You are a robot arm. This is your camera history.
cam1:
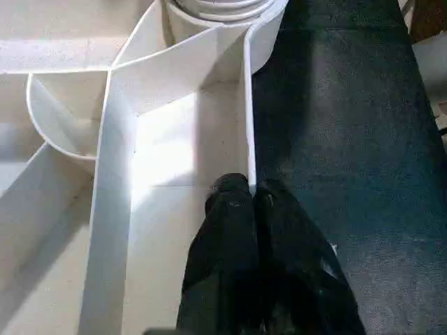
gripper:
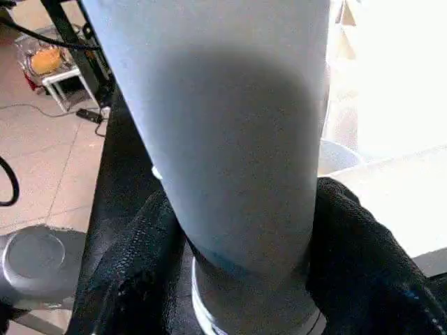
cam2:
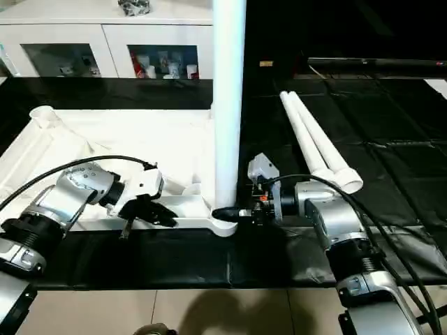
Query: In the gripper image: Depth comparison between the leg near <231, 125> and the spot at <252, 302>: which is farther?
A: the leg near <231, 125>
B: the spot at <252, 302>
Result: B
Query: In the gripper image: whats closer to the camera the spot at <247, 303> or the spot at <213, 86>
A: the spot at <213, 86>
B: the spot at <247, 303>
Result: A
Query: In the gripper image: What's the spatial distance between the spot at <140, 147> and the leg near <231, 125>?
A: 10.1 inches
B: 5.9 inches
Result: A
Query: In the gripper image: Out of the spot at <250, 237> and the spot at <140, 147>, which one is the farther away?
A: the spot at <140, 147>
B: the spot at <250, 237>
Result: A
